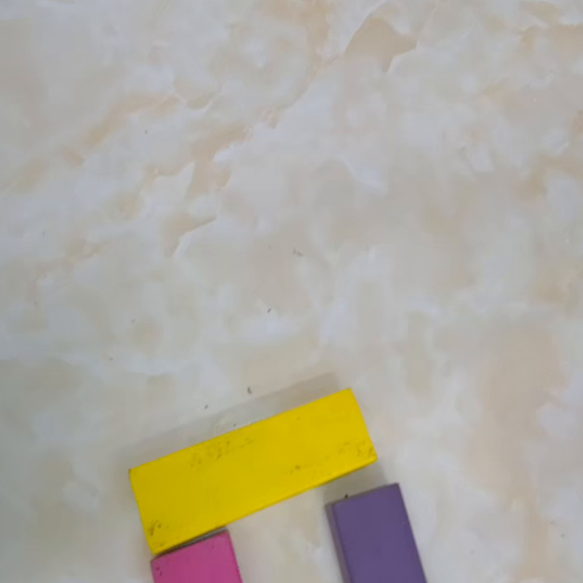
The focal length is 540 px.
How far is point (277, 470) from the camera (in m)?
0.202
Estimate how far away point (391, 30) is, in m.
0.292
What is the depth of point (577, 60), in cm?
31.7
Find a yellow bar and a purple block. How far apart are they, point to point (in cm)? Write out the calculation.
Yellow bar: at (227, 478), depth: about 19.8 cm
Purple block: at (370, 524), depth: about 20.6 cm
Difference in the image plane: about 5.6 cm
Depth difference = 20.6 - 19.8 = 0.8 cm
Straight-line distance = sqrt(difference in the image plane^2 + depth difference^2) = sqrt(5.6^2 + 0.8^2) = 5.7 cm
